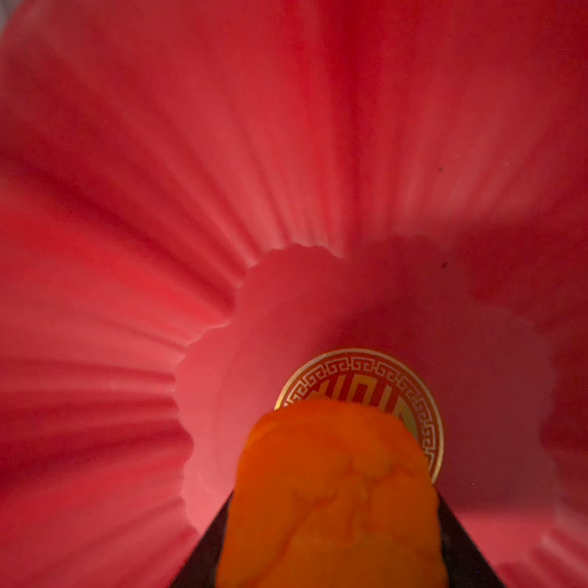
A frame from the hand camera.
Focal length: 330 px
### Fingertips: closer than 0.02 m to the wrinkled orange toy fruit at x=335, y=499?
no

